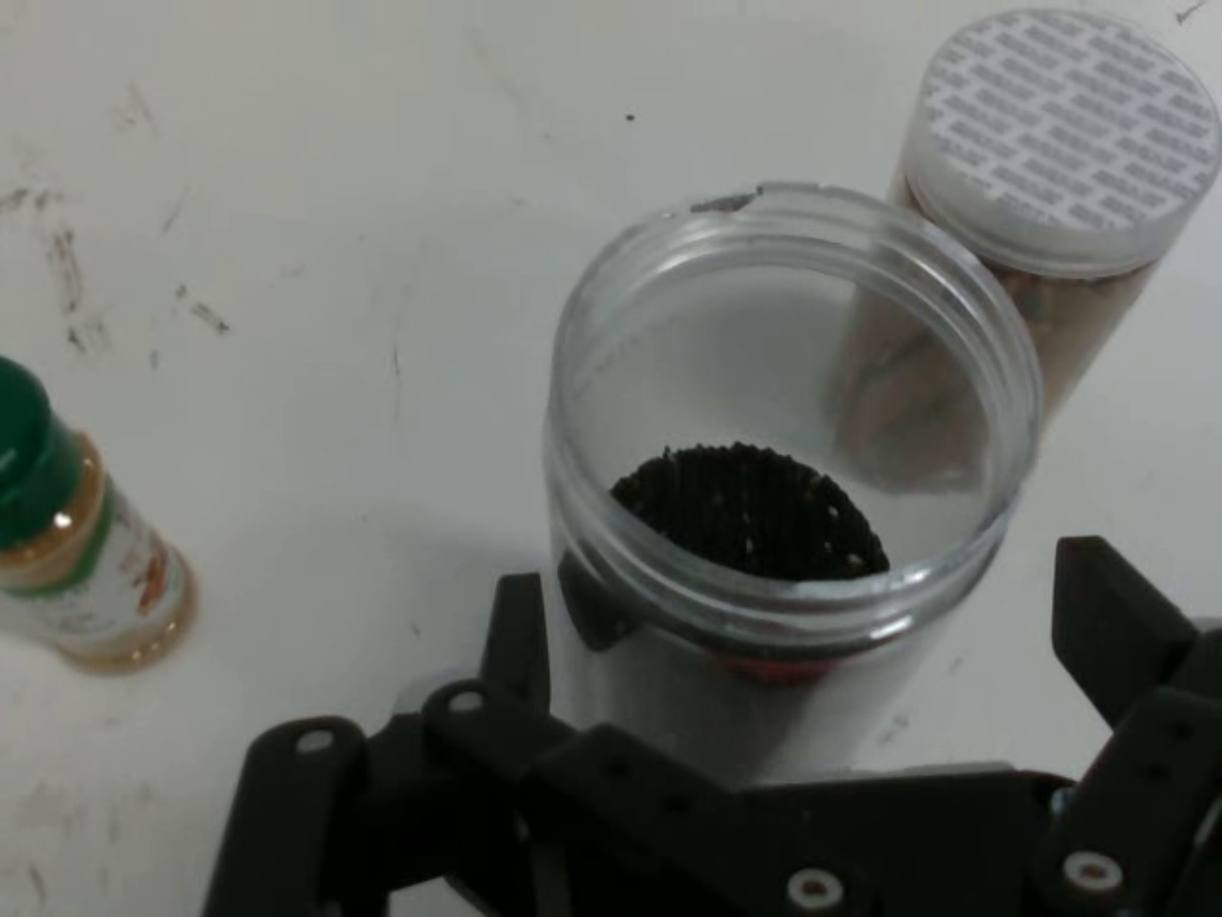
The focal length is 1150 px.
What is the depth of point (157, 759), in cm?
29.6
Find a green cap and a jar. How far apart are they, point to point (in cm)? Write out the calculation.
Green cap: at (41, 453), depth ≈ 23.2 cm
Jar: at (1062, 151), depth ≈ 24.1 cm
Gap across the image ≈ 21.6 cm
Depth gap = 24.1 - 23.2 = 0.9 cm
Distance = √(gap across the image² + depth gap²) = √(21.6² + 0.9²) = 21.6 cm
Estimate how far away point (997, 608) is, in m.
0.318
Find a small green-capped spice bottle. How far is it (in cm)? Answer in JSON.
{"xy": [96, 583], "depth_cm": 26.7}
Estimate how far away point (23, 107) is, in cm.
40.2
